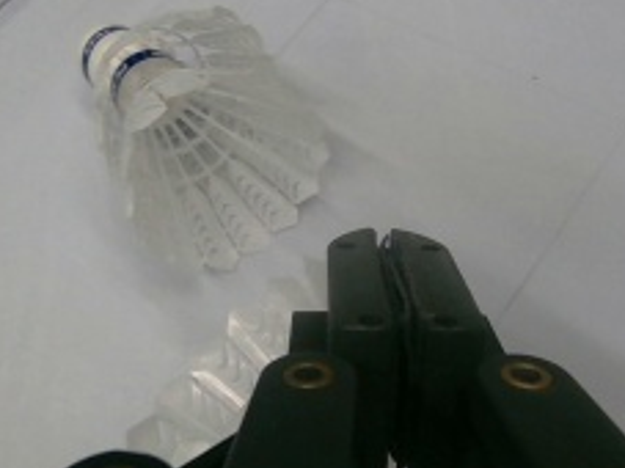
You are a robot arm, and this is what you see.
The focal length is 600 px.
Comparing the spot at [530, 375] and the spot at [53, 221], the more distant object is the spot at [53, 221].
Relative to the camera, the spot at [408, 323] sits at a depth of 8.5cm.
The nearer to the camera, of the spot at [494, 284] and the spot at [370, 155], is the spot at [494, 284].
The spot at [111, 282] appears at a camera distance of 19.9cm.
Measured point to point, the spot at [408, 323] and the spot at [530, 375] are 1.9cm apart.
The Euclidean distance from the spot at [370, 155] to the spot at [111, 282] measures 9.6cm.
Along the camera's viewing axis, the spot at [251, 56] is 19.3cm out.
